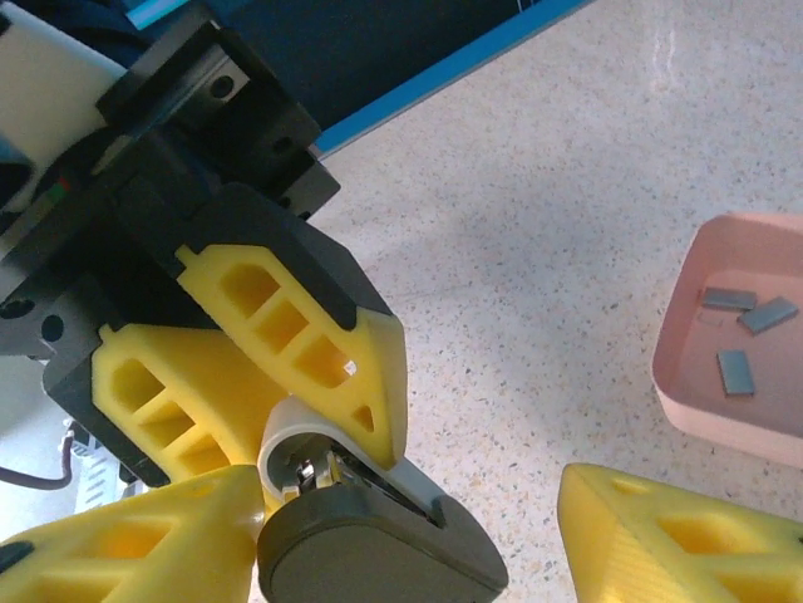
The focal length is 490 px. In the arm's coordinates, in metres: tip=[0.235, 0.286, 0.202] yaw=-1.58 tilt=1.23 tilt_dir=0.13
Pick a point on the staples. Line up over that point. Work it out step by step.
Staples: at (734, 371)
Where the gripper would land: (435, 515)
Offset right in the image ≈ 0.120 m
Offset up in the image ≈ 0.114 m
Image right, in the arm's axes = (cos(yaw), sin(yaw)) = (cos(-1.58), sin(-1.58)) = (-0.009, -1.000)
Image up, in the arm's axes = (-sin(yaw), cos(yaw)) = (1.000, -0.009)
Move = offset right × image right + offset up × image up = 0.120 × (-0.009, -1.000) + 0.114 × (1.000, -0.009) = (0.113, -0.121) m
Target = tip + move = (0.235, 0.286) + (0.113, -0.121) = (0.348, 0.165) m
Length of the move = √(0.113² + (-0.121)²) = 0.166 m
Lined up to begin with (within 0.02 m)? 0.166 ≥ 0.02, so no
